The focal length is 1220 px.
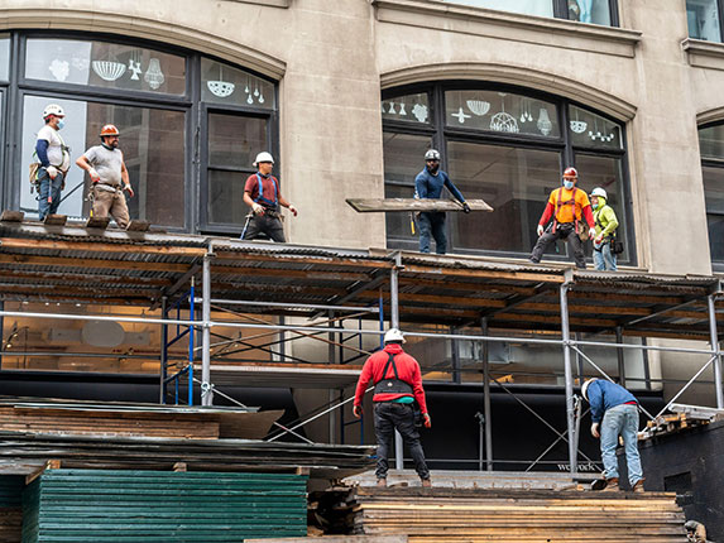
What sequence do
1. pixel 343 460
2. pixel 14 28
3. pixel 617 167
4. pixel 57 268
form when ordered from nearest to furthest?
1. pixel 343 460
2. pixel 57 268
3. pixel 14 28
4. pixel 617 167

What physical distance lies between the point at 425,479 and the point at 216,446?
3.02 metres

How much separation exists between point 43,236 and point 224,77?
7268mm

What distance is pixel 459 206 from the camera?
20620 mm

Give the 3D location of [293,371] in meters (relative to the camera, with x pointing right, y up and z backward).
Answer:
(-1.00, -1.47, -17.89)

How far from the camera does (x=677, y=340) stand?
24.7 metres

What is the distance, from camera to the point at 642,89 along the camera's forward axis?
1009 inches

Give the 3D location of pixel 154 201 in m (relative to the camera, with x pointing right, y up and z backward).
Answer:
(-3.70, 1.25, -21.78)

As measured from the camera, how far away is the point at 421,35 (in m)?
24.0

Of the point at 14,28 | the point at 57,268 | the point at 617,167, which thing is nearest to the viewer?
the point at 57,268

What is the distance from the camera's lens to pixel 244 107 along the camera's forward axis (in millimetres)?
22835

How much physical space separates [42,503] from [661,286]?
36.0 ft

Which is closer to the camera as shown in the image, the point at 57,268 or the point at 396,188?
the point at 57,268

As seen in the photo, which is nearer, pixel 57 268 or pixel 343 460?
pixel 343 460

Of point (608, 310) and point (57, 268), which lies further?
point (608, 310)

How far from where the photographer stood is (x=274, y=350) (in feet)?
69.8

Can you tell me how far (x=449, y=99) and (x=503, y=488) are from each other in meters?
10.1

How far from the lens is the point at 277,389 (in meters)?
21.1

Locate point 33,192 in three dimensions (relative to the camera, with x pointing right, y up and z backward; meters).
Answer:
(-5.63, 1.35, -20.94)

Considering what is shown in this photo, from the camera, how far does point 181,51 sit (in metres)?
22.7

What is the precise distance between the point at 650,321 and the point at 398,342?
322 inches

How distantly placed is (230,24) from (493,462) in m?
9.46

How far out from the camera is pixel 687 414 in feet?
58.6
